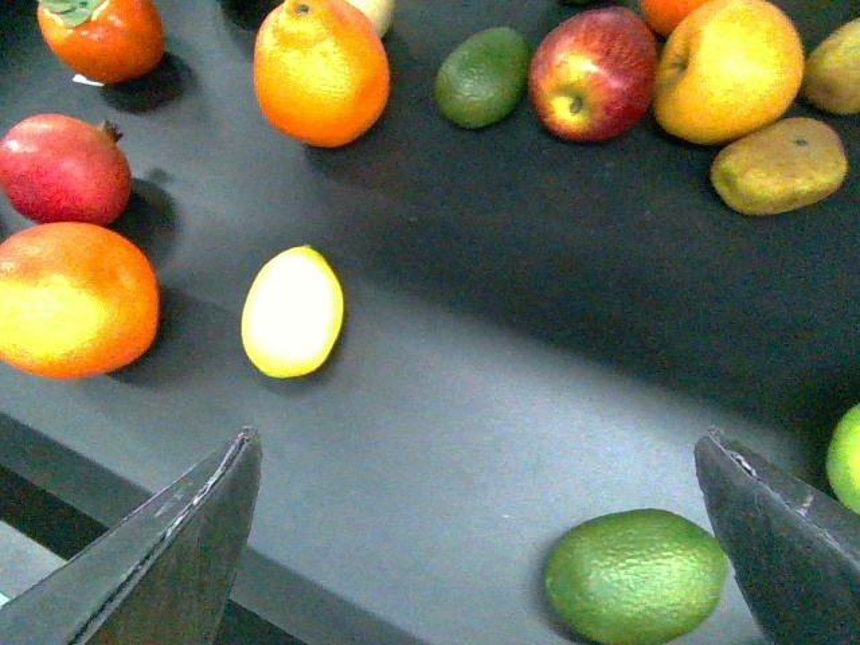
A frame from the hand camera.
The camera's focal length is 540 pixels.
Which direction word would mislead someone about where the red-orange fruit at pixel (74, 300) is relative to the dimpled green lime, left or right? right
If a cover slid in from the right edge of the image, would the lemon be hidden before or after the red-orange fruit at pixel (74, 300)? before
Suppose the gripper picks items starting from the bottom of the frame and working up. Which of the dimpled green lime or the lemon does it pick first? the dimpled green lime
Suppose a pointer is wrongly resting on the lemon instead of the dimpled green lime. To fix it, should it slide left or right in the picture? right
